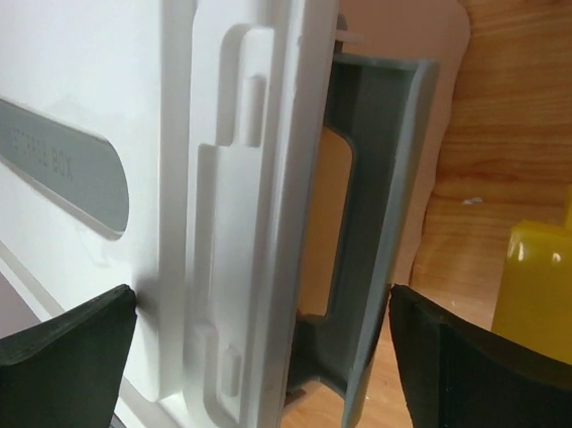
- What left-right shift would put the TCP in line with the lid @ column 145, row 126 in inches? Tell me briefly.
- Taken left-right from the claw, the lid @ column 145, row 126 is located 1.3 inches left.
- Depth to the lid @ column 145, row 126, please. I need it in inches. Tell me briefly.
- From the viewpoint of this photo, the lid @ column 145, row 126 is 5.0 inches away.
